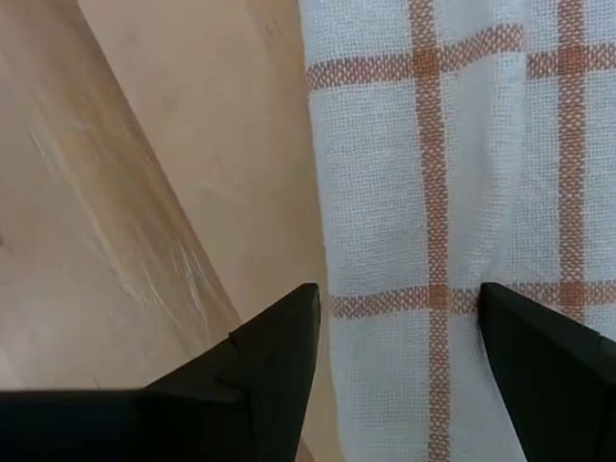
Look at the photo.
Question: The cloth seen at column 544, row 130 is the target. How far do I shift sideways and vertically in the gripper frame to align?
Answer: Move the gripper 0.038 metres right and 0.042 metres up.

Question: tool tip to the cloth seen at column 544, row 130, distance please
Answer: Around 0.059 metres, I'd say.

